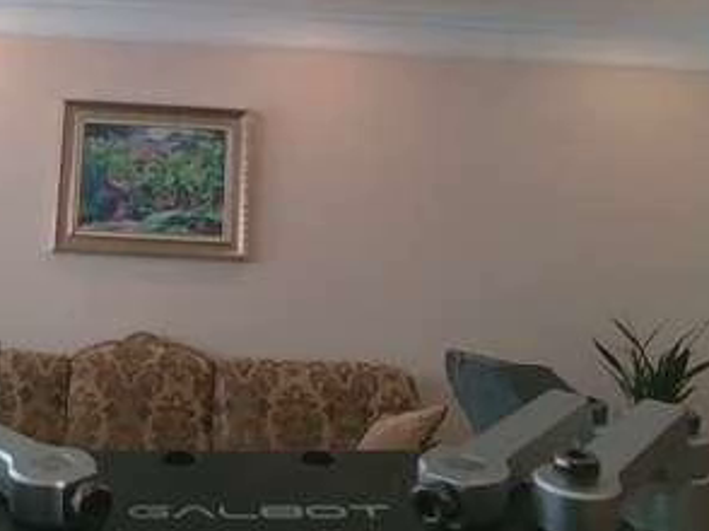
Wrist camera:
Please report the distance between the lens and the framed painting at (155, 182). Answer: 383 centimeters
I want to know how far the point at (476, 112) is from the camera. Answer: 422 centimeters
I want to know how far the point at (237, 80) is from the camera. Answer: 399 centimeters
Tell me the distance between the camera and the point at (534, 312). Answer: 411 centimeters
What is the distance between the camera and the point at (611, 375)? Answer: 413 centimeters
